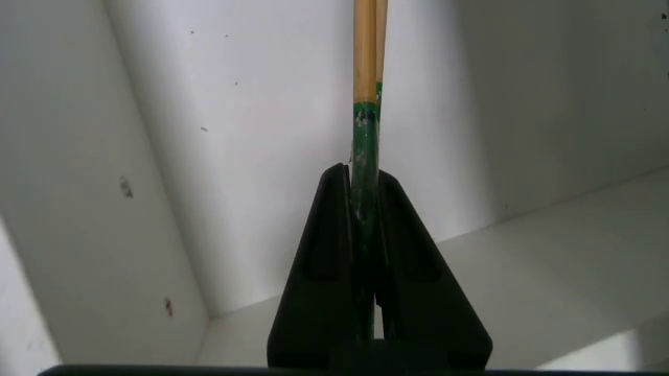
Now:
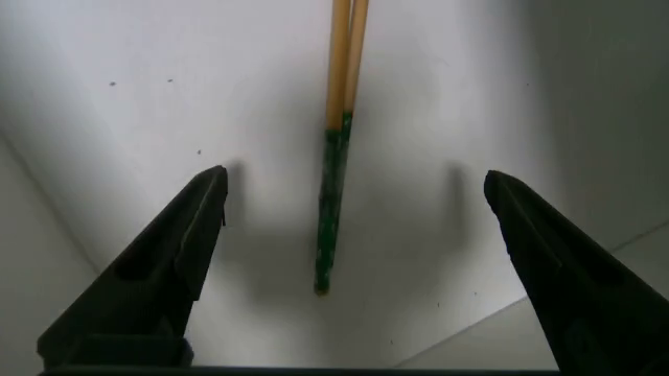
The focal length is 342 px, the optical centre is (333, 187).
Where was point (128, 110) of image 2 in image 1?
[195, 48]
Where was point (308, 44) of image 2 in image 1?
[312, 27]
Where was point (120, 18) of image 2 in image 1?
out of view
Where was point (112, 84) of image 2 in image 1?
[189, 31]
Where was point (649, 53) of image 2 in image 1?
[541, 70]
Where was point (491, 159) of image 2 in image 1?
[427, 122]
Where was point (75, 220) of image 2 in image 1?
[146, 113]
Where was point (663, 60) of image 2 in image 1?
[550, 76]
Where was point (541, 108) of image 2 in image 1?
[465, 93]
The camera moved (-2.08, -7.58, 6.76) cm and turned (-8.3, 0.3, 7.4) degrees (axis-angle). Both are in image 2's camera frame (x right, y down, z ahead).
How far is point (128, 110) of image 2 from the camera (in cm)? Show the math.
Match in image 1: (195, 48)
Lens distortion: small
With the camera's turn undone = (195, 48) rotated by (8.3, -0.3, -7.4) degrees = (162, 7)
Disparity in y = 7 - 110 = -103 px
Pixels from centre = 7 - 187 = -180 px
Depth = (focal length * move down - pixels from centre * move ahead) / disparity = (342 * (-7.58) - (-180) * 6.76) / (-103) = (-2592.36 - (-1216.8)) / (-103) = -1375.56 / (-103) = 13.4 cm
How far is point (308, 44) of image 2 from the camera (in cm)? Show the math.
Match in image 1: (312, 27)
Lens distortion: small
With the camera's turn undone = (312, 27) rotated by (8.3, -0.3, -7.4) degrees = (283, -34)
Disparity in y = -34 - 44 = -78 px
Pixels from centre = -34 - 187 = -221 px
Depth = (focal length * move down - pixels from centre * move ahead) / disparity = (342 * (-7.58) - (-221) * 6.76) / (-78) = (-2592.36 - (-1493.96)) / (-78) = -1098.4 / (-78) = 14.1 cm
